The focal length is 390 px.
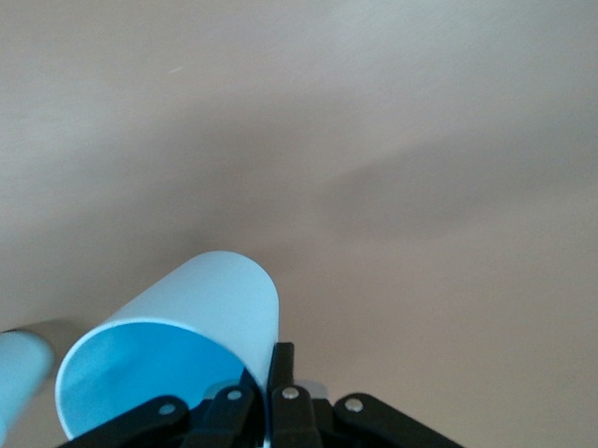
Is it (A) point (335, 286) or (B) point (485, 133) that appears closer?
(B) point (485, 133)

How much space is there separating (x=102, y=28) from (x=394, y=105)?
216mm

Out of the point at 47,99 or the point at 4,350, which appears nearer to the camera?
the point at 47,99

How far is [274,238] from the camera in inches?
12.84

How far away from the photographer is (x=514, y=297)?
344mm

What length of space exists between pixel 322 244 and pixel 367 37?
163 mm

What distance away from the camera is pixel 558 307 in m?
0.347

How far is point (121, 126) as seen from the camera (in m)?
0.293

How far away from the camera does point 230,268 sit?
17.1 cm

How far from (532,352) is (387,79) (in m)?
0.292

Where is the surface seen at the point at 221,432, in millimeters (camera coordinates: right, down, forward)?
(-19, 51, 93)

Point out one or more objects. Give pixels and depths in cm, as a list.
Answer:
- cup (177, 344): 20.4 cm

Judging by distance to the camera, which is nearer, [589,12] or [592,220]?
[589,12]

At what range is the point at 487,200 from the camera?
309 millimetres

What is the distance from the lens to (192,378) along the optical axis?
0.192 m

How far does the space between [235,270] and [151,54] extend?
0.629ft

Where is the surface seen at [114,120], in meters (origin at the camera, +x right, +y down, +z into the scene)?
(-0.141, -0.079, 0.291)

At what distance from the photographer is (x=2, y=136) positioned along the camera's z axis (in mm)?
297
